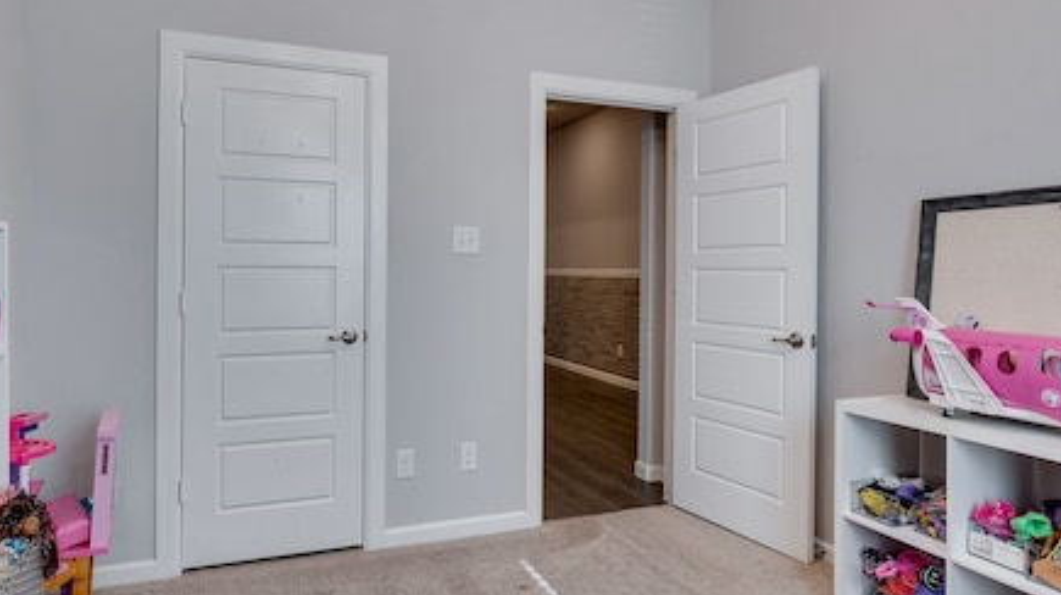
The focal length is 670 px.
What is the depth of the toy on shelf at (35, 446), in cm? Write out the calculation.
Endpoints: (31, 411), (31, 491)
Physical span ≈ 21.3 cm
Apparent span = 491 - 411 = 80 px
Distance from the camera = focal length × physical span / apparent span = 670 × 21.3 / 80 = 178.4 cm
